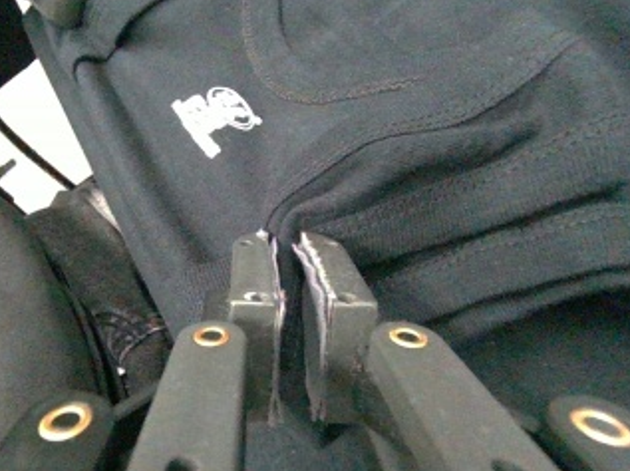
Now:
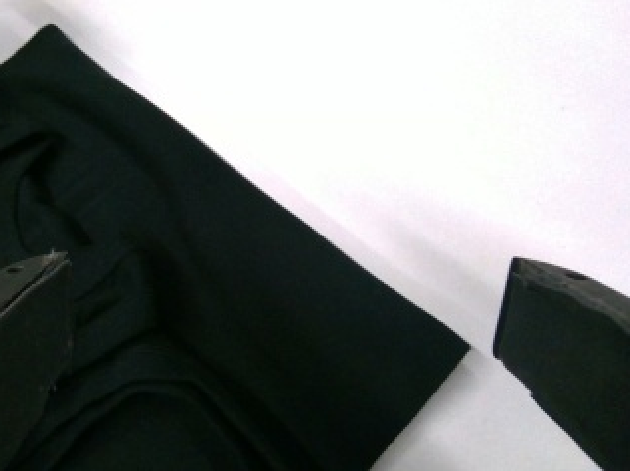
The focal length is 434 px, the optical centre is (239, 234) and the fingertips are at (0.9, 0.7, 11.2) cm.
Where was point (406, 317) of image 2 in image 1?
out of view
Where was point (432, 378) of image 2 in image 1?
out of view
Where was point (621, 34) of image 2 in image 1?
out of view
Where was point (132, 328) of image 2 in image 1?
[579, 184]
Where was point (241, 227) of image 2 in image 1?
out of view
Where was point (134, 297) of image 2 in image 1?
[583, 128]
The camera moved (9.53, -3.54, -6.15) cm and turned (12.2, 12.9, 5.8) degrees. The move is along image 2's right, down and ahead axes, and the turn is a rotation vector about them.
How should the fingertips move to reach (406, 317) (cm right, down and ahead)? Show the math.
In image 1: out of view, so can't triangulate
Depth by eye ≈ 17.4 cm
Right of the camera = (x − centre x) × depth ÷ focal length = (406 − 239) × 17.4 ÷ 434 = 6.7 cm
Down from the camera = (y − centre y) × depth ÷ focal length = (317 − 234) × 17.4 ÷ 434 = 3.3 cm
Offset = (right, down, depth) − fingertips = (6.7, 3.3, 17.4) − (0.9, 0.7, 11.2) = (5.8, 2.6, 6.2) cm
If I closed now, would that point be between the fingertips? no
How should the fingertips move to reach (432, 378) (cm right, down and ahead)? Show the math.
In image 1: out of view, so can't triangulate
Depth by eye ≈ 16.2 cm
Right of the camera = (x − centre x) × depth ÷ focal length = (432 − 239) × 16.2 ÷ 434 = 7.2 cm
Down from the camera = (y − centre y) × depth ÷ focal length = (378 − 234) × 16.2 ÷ 434 = 5.4 cm
Offset = (right, down, depth) − fingertips = (7.2, 5.4, 16.2) − (0.9, 0.7, 11.2) = (6.3, 4.7, 5.0) cm
If I closed now, would that point be between the fingertips? no
